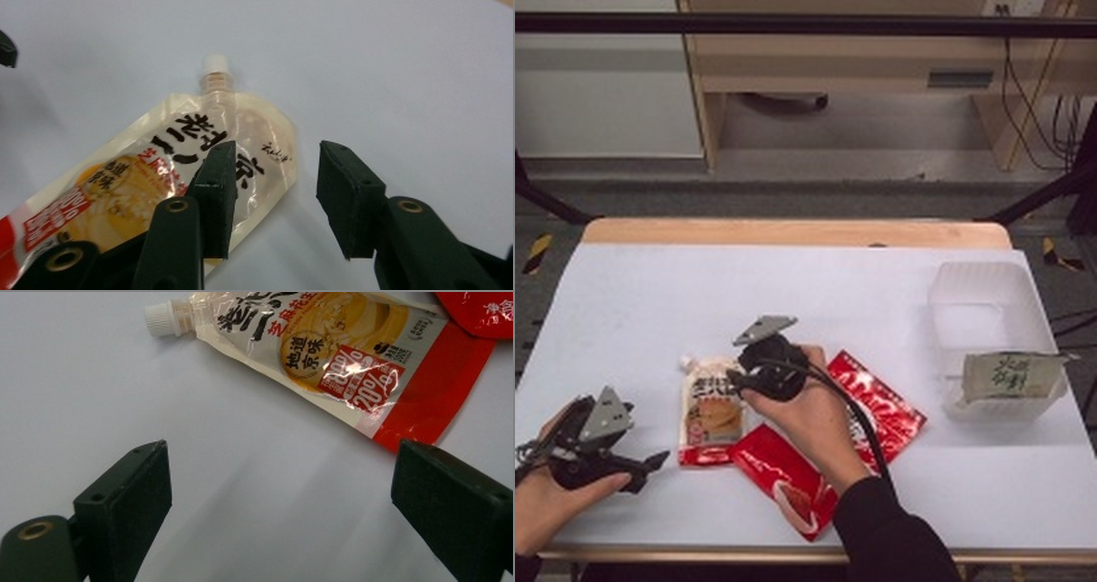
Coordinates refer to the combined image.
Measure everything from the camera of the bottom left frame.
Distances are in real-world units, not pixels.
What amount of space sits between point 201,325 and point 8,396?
0.131 m

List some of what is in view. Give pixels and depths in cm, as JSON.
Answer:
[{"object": "pouch", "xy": [328, 354], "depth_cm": 13.3}]

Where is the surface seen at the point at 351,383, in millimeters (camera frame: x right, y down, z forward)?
(42, -24, 128)

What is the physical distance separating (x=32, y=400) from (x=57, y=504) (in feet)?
0.251

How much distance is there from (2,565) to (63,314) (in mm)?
213

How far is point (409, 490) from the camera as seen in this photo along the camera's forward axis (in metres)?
0.087

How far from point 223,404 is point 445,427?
0.101 metres

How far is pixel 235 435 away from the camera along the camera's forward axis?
0.461ft

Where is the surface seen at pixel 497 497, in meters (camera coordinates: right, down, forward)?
(0.051, 0.013, 0.061)

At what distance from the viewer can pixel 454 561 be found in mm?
71

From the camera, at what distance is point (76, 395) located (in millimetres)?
168

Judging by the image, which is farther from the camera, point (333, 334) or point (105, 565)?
point (333, 334)

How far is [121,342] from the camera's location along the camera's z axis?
18.2 cm

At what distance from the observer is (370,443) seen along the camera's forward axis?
12.9 cm

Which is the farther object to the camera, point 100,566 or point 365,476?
point 365,476

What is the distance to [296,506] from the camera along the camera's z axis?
121 mm

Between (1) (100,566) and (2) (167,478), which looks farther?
(2) (167,478)

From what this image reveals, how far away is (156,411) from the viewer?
0.154 meters
